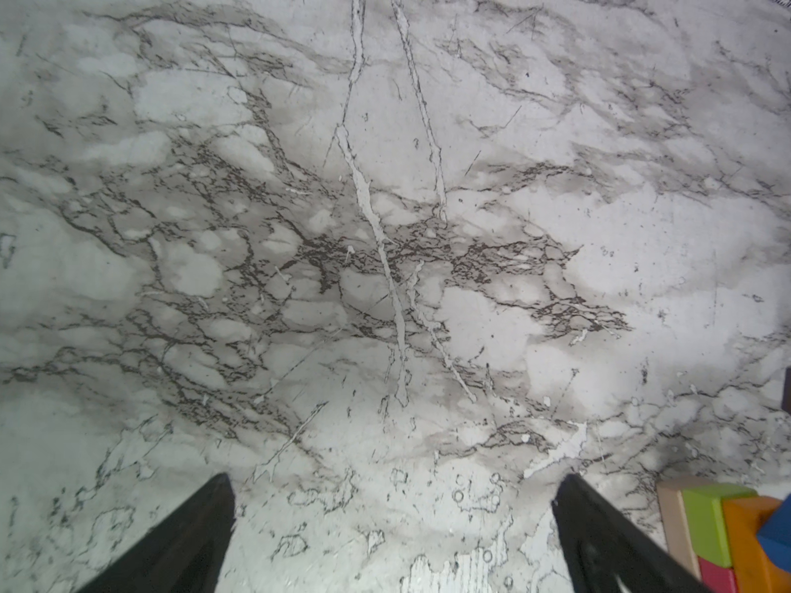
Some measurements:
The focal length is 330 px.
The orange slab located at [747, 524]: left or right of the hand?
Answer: Right, no doubt.
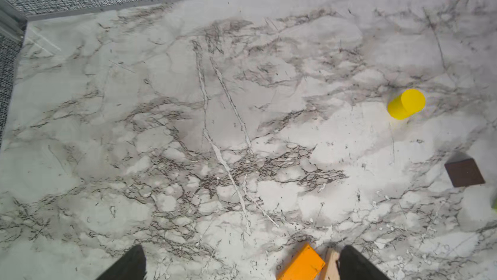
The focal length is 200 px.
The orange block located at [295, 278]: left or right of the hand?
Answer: Right, no doubt.
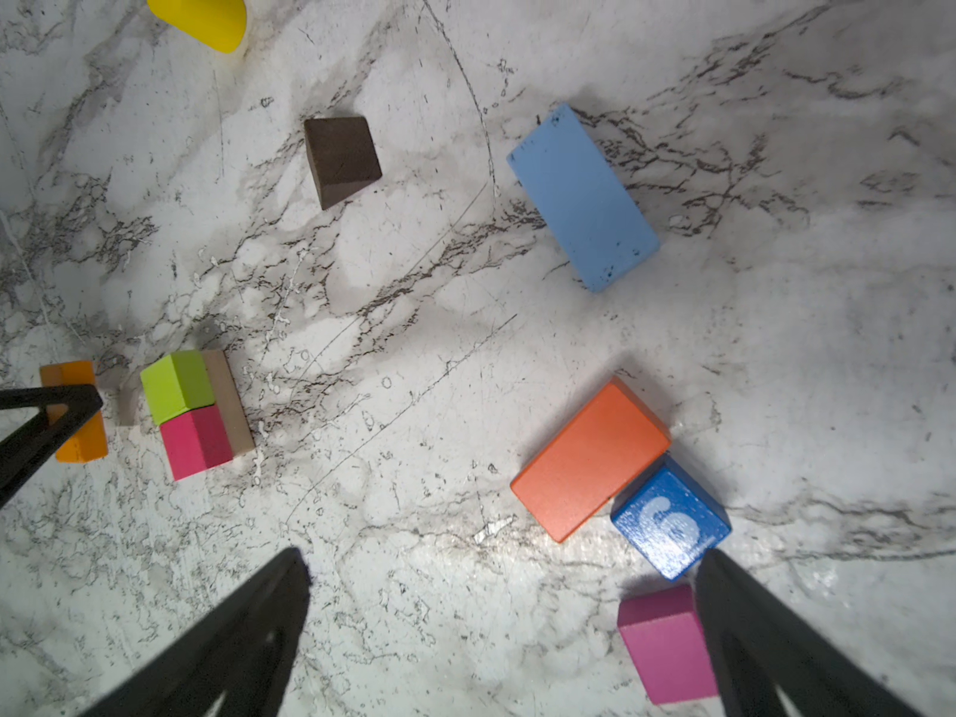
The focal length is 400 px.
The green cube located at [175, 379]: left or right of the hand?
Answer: Left, no doubt.
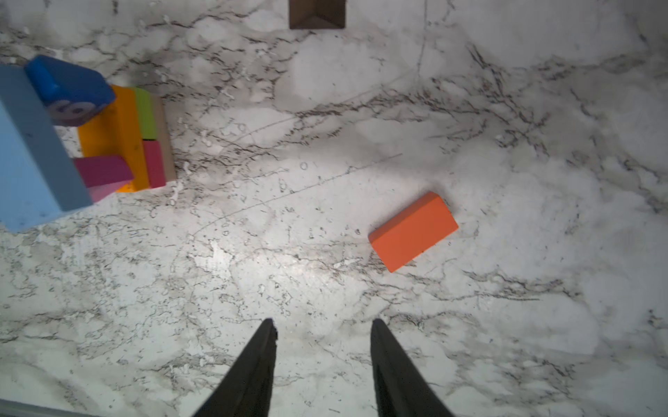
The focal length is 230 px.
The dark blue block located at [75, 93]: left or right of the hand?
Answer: Left, no doubt.
